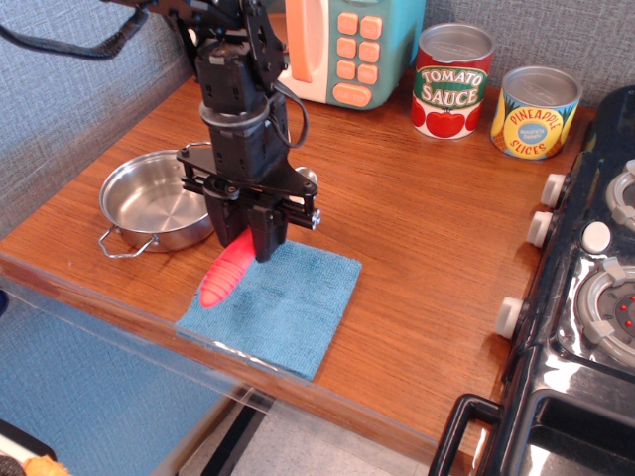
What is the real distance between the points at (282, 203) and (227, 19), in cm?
13.0
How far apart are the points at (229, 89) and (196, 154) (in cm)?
7.5
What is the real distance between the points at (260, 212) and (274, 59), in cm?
9.3
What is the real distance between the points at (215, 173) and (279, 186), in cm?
4.3
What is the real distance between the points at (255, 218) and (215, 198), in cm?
3.0
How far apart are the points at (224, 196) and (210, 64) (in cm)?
9.4
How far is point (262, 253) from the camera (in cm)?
39.8
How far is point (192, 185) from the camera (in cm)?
40.4
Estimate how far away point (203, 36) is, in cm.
33.6
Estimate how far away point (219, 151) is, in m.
0.360
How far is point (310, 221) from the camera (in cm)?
36.9
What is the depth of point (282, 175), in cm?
37.1
